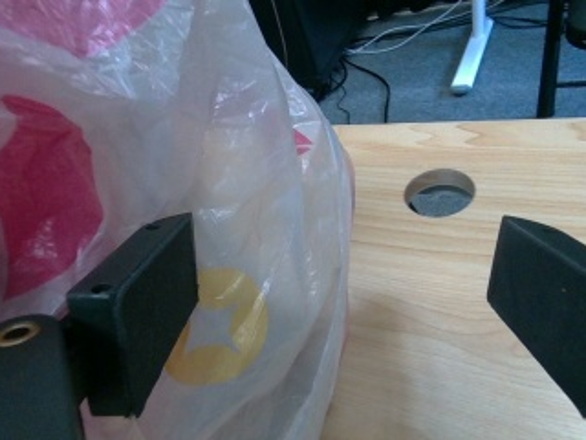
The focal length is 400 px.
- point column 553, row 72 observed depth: 76 cm.
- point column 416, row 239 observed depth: 27 cm.
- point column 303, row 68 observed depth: 153 cm.
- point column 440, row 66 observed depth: 152 cm.
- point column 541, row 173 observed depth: 27 cm.
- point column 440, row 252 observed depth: 26 cm.
